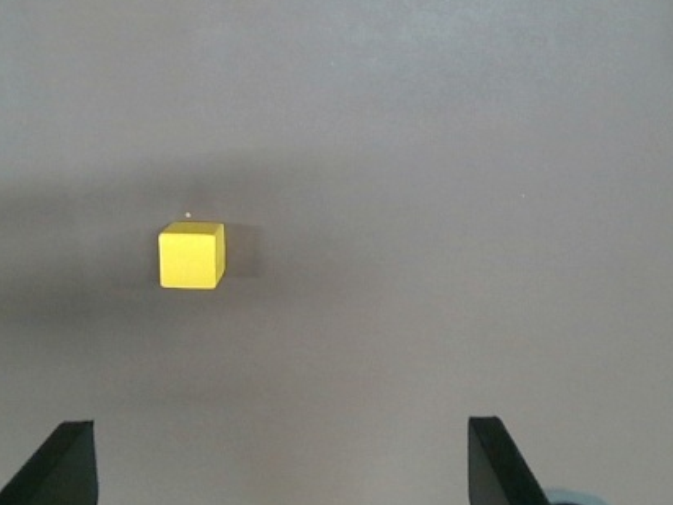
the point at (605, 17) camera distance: 538mm
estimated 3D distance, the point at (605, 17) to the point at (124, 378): 560mm
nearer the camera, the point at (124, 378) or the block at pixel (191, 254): The block at pixel (191, 254)
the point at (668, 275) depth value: 598mm
